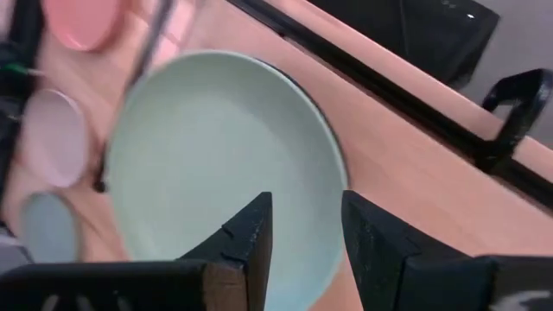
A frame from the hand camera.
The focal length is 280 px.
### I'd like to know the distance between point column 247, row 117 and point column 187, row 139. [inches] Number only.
2.3

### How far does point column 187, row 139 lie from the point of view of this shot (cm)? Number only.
22.5

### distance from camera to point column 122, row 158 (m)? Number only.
0.232

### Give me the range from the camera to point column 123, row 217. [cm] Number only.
23.6

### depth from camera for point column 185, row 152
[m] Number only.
0.229

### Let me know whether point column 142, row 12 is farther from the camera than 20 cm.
Yes.

